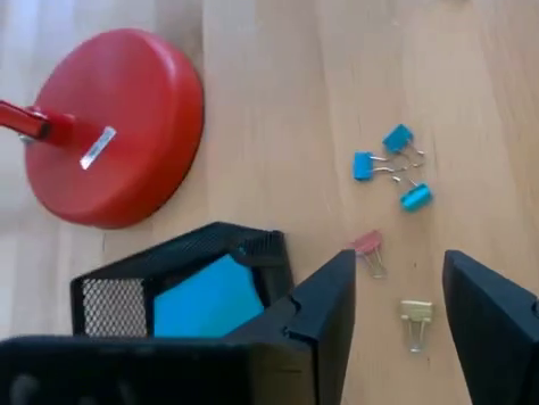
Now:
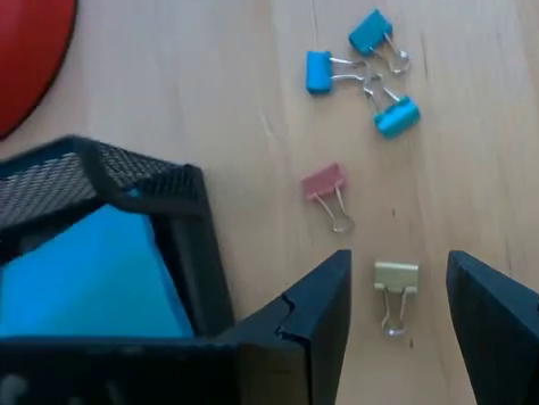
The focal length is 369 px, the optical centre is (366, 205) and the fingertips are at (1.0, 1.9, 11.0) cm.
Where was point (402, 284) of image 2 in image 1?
[420, 315]
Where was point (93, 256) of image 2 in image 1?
[215, 291]
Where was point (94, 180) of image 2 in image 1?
[224, 243]
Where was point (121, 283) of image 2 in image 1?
[232, 311]
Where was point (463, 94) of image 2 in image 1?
[462, 181]
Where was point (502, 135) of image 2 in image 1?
[491, 210]
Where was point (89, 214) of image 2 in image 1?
[212, 262]
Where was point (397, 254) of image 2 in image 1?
[417, 295]
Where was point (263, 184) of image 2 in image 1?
[325, 244]
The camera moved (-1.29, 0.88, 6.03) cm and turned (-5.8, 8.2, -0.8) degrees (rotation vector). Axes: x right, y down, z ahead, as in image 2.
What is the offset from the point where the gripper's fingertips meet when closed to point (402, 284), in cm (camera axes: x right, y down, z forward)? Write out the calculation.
In image 1: (420, 315)
Lens distortion: small
Without the rotation = (420, 315) rotated by (5.8, -8.2, 0.8) degrees = (365, 275)
Shift in x = 365 - 402 = -37 px
Pixels from centre = 365 - 366 = -1 px
Depth = (focal length × move right - pixels from centre × move ahead) / shift = (369 × (-1.29) - (-1) × 6.03) / (-37) = (-476.01 - (-6.03)) / (-37) = -469.98 / (-37) = 12.7 cm
Right of the camera = (x - centre x) × depth / focal length = (402 - 366) × 12.7 / 369 = 1.2 cm
Down from the camera = (y - centre y) × depth / focal length = (284 - 205) × 12.7 / 369 = 2.7 cm
Offset = (right, down, depth) - fingertips = (1.2, 2.7, 12.7) - (1.0, 1.9, 11.0) = (0.2, 0.8, 1.7) cm
Is that point where the fingertips would close? maybe
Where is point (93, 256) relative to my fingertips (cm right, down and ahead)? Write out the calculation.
In image 1: (215, 291)
Lens distortion: small
Without the rotation = (215, 291) rotated by (5.8, -8.2, 0.8) degrees = (152, 255)
Shift in x = 152 - 93 = 59 px
Pixels from centre = 152 - 366 = -214 px
Depth = (focal length × move right - pixels from centre × move ahead) / shift = (369 × (-1.29) - (-214) × 6.03) / 59 = (-476.01 - (-1290.42)) / 59 = 814.41 / 59 = 13.8 cm
Right of the camera = (x - centre x) × depth / focal length = (93 - 366) × 13.8 / 369 = -10.2 cm
Down from the camera = (y - centre y) × depth / focal length = (256 - 205) × 13.8 / 369 = 1.9 cm
Offset = (right, down, depth) - fingertips = (-10.2, 1.9, 13.8) - (1.0, 1.9, 11.0) = (-11.2, 0.0, 2.8) cm
Is that point where the fingertips would close? no
